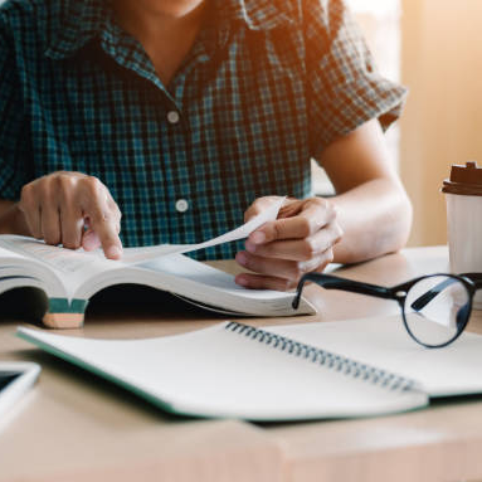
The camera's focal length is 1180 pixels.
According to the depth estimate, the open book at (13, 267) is 883 mm from the camera.
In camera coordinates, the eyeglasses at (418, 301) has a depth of 909 mm.
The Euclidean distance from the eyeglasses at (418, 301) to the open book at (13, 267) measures 312 mm.
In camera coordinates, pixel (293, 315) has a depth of 927 mm.
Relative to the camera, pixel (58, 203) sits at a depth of 1021 mm.
